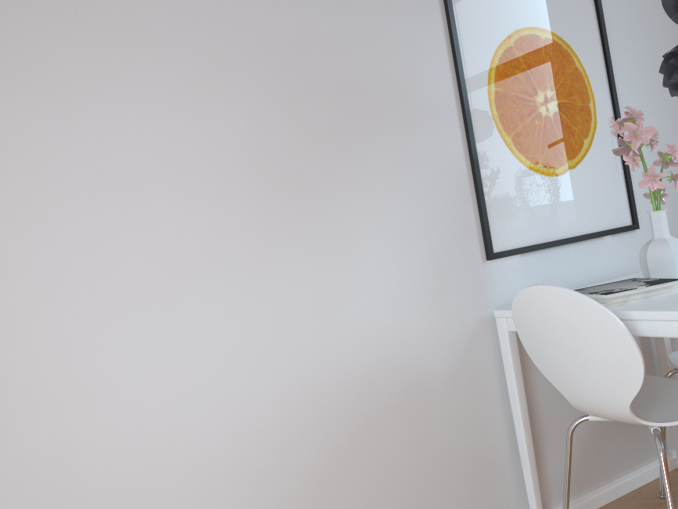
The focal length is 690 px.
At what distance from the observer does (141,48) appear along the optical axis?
5.78 ft

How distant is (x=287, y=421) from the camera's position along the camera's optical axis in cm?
191

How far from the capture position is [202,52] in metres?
1.85

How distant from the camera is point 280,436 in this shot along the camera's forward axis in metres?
1.90

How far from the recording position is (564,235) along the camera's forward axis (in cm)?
253

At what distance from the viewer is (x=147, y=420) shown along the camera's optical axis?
1711mm

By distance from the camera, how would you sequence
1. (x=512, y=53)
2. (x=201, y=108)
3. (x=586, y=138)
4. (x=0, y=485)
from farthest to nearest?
1. (x=586, y=138)
2. (x=512, y=53)
3. (x=201, y=108)
4. (x=0, y=485)

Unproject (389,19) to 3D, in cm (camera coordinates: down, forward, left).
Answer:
(-75, 219, -16)

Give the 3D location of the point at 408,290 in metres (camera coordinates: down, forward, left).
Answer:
(0.11, 2.16, -0.22)

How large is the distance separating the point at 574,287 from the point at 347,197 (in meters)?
1.00

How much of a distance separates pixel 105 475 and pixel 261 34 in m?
1.24

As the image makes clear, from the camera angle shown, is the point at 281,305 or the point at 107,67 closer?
the point at 107,67

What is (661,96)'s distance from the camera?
9.54 feet

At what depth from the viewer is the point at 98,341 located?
1.66 metres

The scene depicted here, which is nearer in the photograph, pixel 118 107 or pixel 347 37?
pixel 118 107

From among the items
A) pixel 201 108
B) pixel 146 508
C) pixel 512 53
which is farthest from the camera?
pixel 512 53

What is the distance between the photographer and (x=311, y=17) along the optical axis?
2.04 meters

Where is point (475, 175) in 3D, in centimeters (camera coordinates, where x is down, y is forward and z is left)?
(-26, 232, -45)

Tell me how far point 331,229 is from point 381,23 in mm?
691

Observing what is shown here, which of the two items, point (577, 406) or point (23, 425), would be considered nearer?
point (23, 425)

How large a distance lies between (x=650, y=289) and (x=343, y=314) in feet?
2.86

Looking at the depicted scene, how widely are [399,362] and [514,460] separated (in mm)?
574

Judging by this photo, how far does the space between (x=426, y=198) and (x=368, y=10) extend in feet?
2.02
